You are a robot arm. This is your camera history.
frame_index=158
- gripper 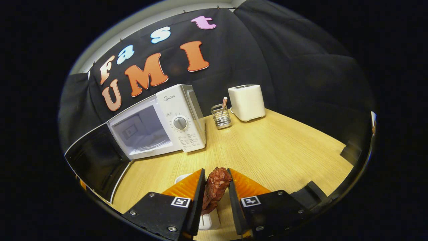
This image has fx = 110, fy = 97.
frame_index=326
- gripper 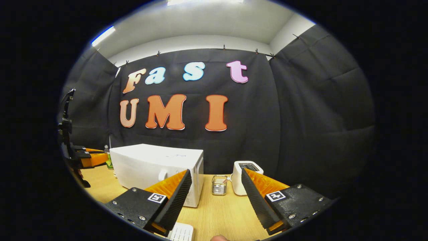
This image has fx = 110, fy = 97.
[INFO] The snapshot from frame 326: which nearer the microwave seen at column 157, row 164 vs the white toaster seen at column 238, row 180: microwave
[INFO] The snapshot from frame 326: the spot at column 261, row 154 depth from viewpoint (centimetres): 75
